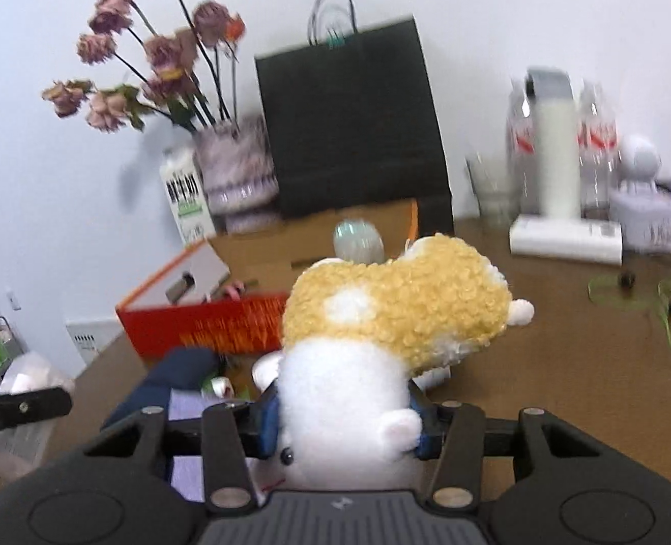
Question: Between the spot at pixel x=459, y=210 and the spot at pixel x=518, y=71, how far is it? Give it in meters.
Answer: about 0.269 meters

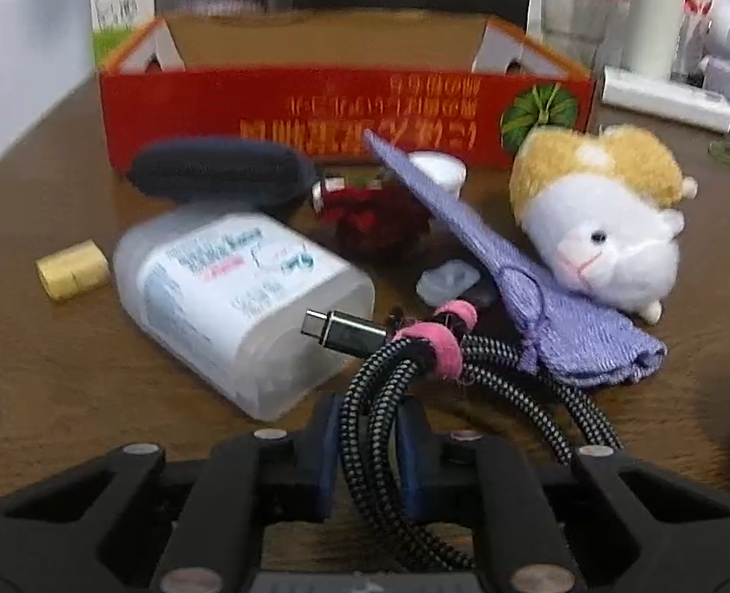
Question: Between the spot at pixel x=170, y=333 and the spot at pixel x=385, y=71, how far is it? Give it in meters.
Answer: about 0.223 meters

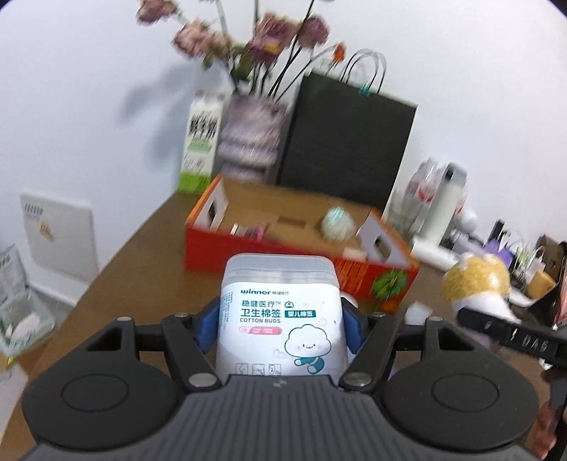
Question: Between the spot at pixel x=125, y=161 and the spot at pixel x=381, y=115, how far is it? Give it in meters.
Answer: about 0.683 meters

